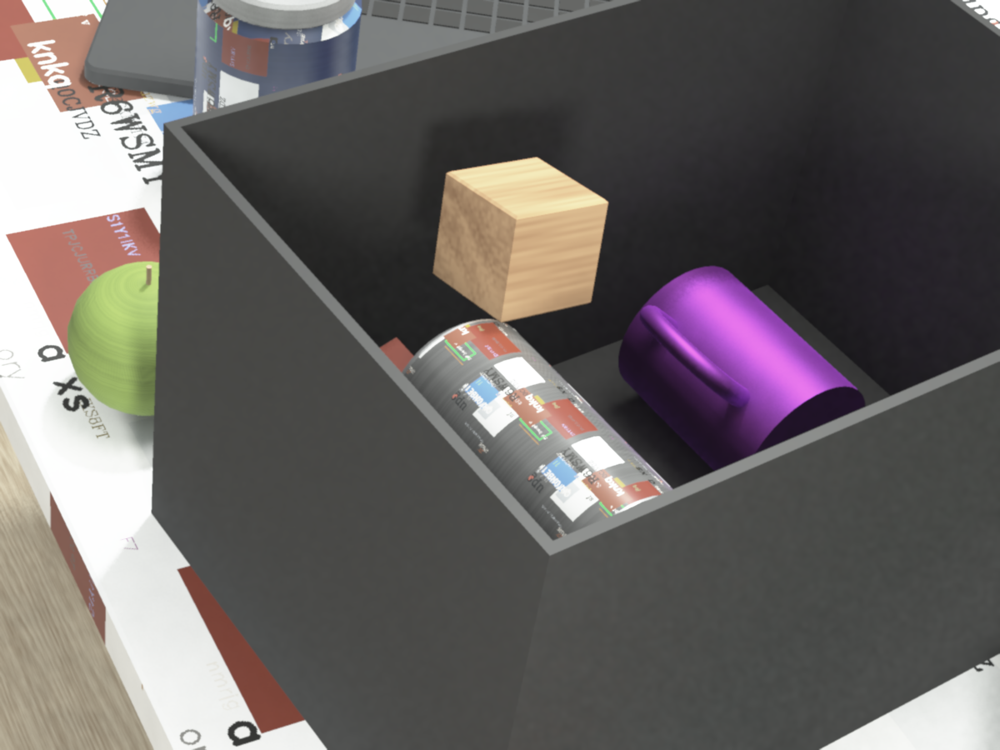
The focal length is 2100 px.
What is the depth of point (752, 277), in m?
1.14
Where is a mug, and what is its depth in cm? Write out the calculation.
Pixel: (728, 369)
Opposite edges: (677, 433), (785, 324)
Size in the image = √((785 − 677)² + (433 − 324)²) = 153 px
True size ≈ 7.4 cm
Distance = focal length × true size / size in the image = 2100 × 7.4 / 153 = 101.6 cm
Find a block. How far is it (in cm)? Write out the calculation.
Pixel: (519, 238)
Opposite edges: (439, 229), (599, 250)
Size in the image = √((599 − 439)² + (250 − 229)²) = 161 px
True size ≈ 6.6 cm
Distance = focal length × true size / size in the image = 2100 × 6.6 / 161 = 86.1 cm
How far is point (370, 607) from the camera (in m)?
0.80
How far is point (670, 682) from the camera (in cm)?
79.0
